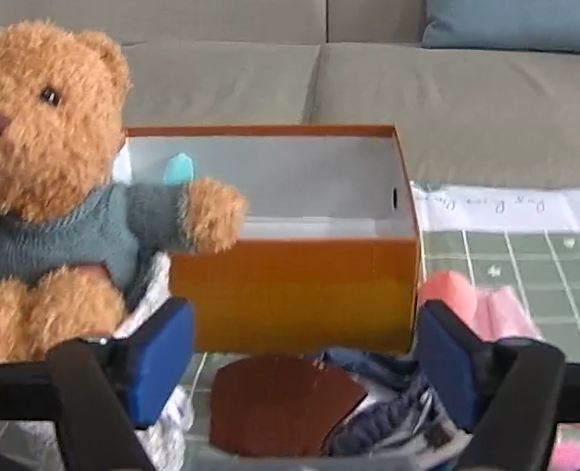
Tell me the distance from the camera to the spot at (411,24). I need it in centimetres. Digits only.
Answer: 123.3
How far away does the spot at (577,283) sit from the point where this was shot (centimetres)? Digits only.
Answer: 53.7
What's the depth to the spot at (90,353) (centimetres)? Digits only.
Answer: 10.0
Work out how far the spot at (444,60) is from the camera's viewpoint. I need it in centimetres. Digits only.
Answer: 104.7
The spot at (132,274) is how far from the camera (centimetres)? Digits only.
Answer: 33.3
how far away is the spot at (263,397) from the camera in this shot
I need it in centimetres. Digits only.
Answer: 41.7
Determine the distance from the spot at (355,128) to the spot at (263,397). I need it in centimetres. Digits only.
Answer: 29.5
